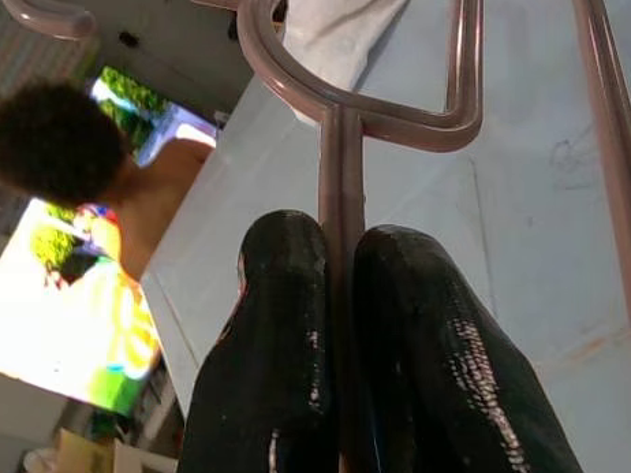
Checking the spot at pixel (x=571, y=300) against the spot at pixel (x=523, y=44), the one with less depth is the spot at pixel (x=571, y=300).
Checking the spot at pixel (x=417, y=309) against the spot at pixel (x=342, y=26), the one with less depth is the spot at pixel (x=417, y=309).
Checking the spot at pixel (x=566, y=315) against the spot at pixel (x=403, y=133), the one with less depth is the spot at pixel (x=403, y=133).
